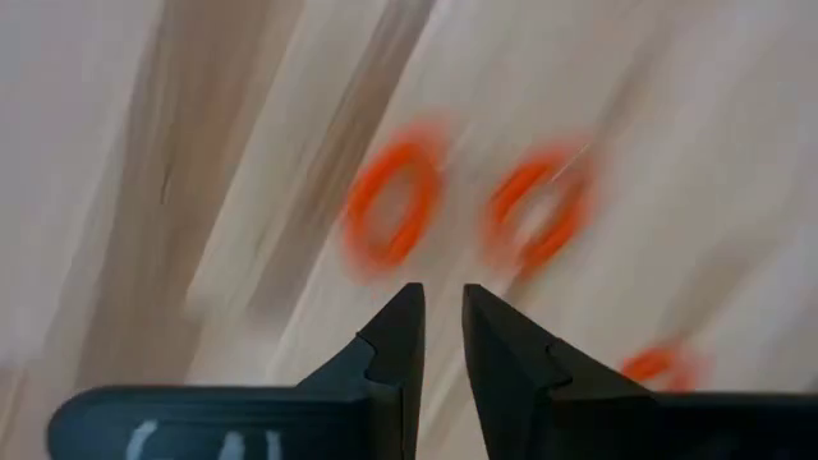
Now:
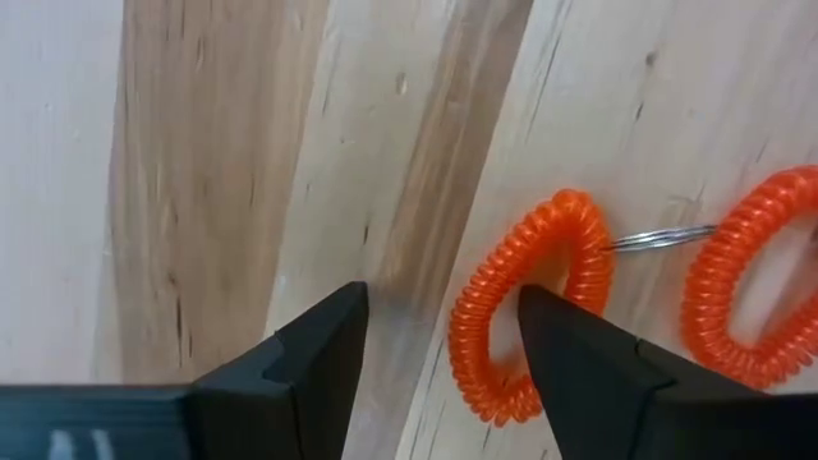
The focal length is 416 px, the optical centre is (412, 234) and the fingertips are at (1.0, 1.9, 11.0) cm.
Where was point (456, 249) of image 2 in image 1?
[356, 168]
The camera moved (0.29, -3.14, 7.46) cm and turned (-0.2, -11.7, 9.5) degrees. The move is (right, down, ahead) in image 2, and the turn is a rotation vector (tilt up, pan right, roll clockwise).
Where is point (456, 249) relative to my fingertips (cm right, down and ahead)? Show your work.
In image 1: (356, 168)
Lens distortion: small
Without the rotation = (356, 168) rotated by (0.2, 11.7, -9.5) degrees = (431, 170)
Disparity in y = 170 - 249 = -79 px
Pixels from centre = 170 - 234 = -64 px
Depth = (focal length * move down - pixels from centre * move ahead) / disparity = (416 * (-3.14) - (-64) * 7.46) / (-79) = (-1306.24 - (-477.44)) / (-79) = -828.8 / (-79) = 10.5 cm
Right of the camera = (x - centre x) * depth / focal length = (456 - 412) * 10.5 / 416 = 1.1 cm
Down from the camera = (y - centre y) * depth / focal length = (249 - 234) * 10.5 / 416 = 0.4 cm
Offset = (right, down, depth) - fingertips = (1.1, 0.4, 10.5) - (1.0, 1.9, 11.0) = (0.1, -1.5, -0.5) cm
Between the fingers? maybe
